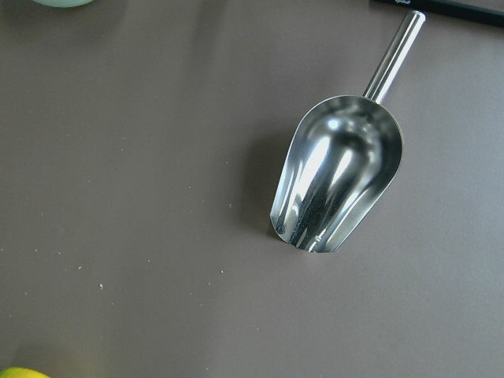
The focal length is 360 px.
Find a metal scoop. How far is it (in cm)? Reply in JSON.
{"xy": [345, 150], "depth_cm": 34.2}
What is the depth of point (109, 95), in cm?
36.9
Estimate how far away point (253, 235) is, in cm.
34.7
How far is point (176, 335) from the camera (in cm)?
33.1
